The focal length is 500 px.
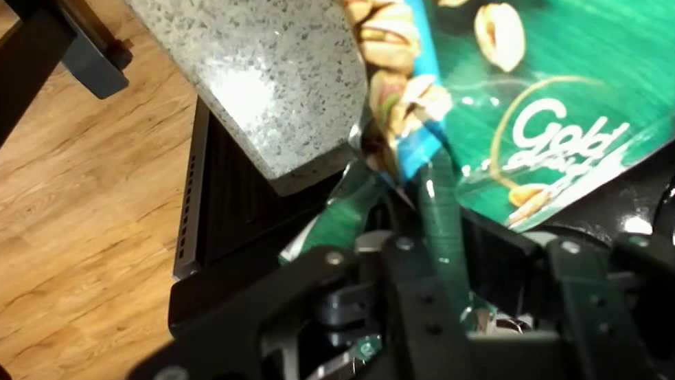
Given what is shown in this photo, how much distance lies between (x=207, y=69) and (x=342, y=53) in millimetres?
79

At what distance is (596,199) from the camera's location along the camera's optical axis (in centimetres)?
32.1

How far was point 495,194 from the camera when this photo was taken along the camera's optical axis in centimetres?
16.4

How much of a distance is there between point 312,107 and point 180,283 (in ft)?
0.51

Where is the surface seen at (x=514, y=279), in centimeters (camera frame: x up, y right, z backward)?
(-1.9, 3.7, -10.7)

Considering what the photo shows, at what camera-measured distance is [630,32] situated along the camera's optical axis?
0.15 meters

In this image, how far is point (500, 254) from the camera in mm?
129

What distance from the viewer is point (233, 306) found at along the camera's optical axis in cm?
10.3

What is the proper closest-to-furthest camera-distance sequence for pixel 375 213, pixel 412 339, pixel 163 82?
1. pixel 412 339
2. pixel 375 213
3. pixel 163 82

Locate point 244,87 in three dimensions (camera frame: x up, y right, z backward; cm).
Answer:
(6.2, -5.6, -30.1)

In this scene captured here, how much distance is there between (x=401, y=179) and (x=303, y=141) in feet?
0.61

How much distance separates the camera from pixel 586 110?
0.16 meters

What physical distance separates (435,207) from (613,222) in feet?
0.81

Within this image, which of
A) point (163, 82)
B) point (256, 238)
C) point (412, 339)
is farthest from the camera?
point (163, 82)

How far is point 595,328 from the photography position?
90 mm

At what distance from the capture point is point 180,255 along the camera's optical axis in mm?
385

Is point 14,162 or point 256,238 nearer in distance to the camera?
point 256,238

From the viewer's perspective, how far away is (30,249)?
1427mm

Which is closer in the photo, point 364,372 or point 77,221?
point 364,372

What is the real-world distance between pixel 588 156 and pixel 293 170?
8.41 inches

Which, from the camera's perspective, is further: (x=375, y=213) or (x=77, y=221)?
(x=77, y=221)

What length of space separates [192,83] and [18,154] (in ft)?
3.86

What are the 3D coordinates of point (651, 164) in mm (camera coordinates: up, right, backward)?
(16, 195, -313)
